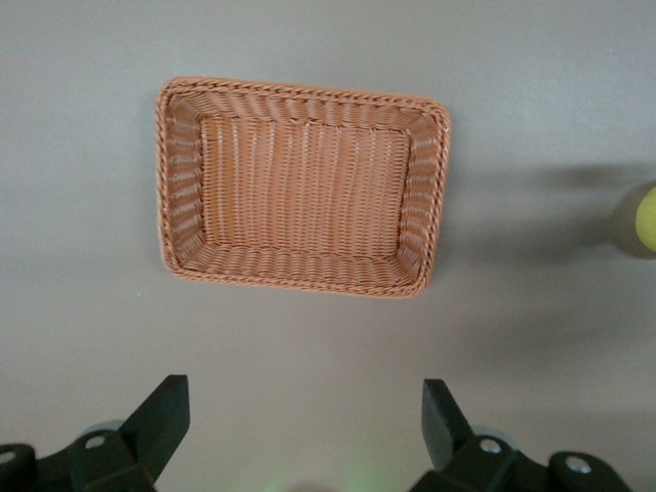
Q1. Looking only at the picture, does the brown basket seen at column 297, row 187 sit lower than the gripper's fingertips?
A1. No.

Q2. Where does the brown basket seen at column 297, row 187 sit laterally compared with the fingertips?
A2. 1.4 inches left.

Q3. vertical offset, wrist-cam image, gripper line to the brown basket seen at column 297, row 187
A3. 4.5 inches up.

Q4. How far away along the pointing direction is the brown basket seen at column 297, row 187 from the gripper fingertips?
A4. 15.1 inches.

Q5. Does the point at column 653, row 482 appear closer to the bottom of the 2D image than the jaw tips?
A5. Yes.

